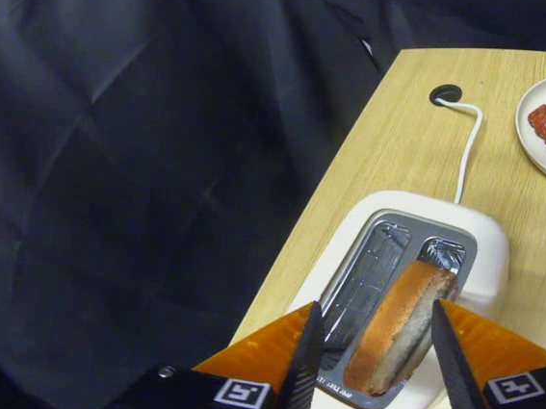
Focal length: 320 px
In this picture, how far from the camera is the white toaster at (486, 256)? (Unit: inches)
Estimated at 6.1 inches.
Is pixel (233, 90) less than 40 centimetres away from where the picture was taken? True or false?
false
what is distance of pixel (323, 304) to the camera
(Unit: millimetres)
Somewhere near 226 millimetres.
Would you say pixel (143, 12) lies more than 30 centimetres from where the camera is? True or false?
true
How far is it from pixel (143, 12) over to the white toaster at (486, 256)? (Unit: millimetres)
That's roughly 825 millimetres.
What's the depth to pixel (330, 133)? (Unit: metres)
I'd say 1.009 metres.
